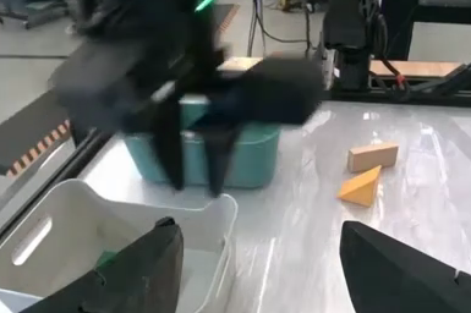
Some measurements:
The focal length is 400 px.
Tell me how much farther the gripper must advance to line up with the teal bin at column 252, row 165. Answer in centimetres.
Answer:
36.7
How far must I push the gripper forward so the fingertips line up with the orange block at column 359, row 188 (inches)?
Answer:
13.6
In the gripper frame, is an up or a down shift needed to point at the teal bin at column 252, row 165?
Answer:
down
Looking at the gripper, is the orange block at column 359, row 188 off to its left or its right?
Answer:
right
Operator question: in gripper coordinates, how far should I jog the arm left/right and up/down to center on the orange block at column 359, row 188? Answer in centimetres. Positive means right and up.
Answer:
[14.7, -13.2]
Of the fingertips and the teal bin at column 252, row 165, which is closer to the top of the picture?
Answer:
the teal bin at column 252, row 165
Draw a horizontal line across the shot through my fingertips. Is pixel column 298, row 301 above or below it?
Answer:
below
